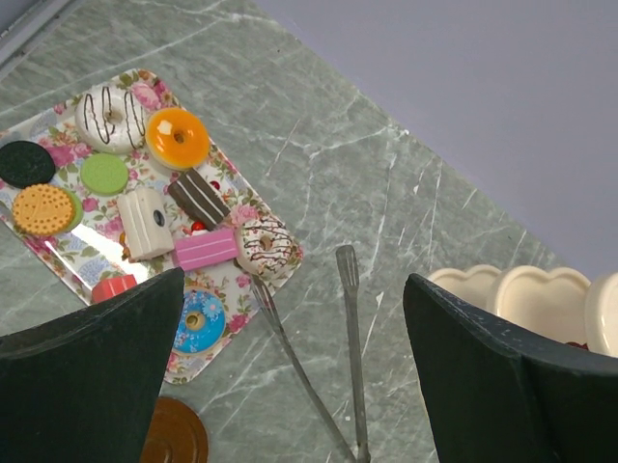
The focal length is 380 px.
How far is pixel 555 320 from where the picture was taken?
50.0 centimetres

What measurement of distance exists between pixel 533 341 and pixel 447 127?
1.936ft

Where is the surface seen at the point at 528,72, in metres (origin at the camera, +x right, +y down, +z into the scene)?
(0.288, -0.210, 0.488)

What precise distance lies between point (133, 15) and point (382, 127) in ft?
1.236

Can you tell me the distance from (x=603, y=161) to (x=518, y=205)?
6.35 inches

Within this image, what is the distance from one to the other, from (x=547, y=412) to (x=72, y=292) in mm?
402

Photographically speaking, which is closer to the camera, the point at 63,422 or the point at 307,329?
the point at 63,422

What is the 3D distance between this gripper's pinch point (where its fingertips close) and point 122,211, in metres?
0.286

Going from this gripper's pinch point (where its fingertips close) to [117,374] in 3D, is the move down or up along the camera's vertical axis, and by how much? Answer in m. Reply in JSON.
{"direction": "down", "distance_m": 0.019}

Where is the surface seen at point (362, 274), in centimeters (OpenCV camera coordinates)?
(7.6, 5.7, 52.8)

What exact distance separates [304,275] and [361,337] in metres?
0.117

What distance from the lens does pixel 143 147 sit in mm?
416

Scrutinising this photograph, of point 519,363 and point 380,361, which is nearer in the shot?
point 519,363

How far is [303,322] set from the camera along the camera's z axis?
47.1cm

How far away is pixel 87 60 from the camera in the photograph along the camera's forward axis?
0.411 meters

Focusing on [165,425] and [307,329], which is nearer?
[165,425]

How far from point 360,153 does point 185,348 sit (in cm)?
36.9

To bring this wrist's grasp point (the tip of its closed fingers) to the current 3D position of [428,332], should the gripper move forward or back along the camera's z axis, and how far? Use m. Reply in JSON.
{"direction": "back", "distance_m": 0.033}

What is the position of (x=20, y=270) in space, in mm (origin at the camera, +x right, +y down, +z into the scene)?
(-265, 34, 346)

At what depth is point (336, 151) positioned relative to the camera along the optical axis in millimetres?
552

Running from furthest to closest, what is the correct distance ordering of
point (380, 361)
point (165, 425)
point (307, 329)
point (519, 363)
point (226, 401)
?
point (380, 361) → point (307, 329) → point (226, 401) → point (165, 425) → point (519, 363)

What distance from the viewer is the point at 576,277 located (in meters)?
0.516

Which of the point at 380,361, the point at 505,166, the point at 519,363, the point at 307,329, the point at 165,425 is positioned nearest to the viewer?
the point at 519,363

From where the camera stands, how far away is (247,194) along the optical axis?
1.518ft

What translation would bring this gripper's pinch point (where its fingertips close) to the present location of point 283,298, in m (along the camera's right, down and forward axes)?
(-0.024, 0.062, 0.316)

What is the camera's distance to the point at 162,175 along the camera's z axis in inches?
16.56

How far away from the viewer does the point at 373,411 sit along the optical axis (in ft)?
1.615
